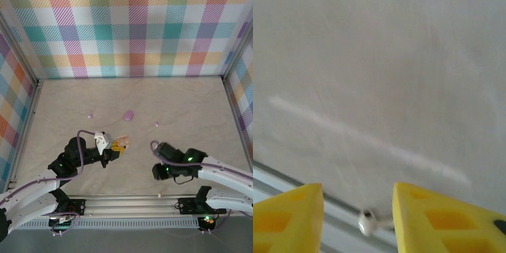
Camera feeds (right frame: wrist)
gripper advance to level with the white earbud @ x=366, y=223 - 6.8 centimetres.
the white earbud @ x=366, y=223 sideways distance from gripper - 0.9 centimetres to the right.
fingers-to-white earbud @ x=366, y=223 vertical offset, gripper frame - 10.4 centimetres down.
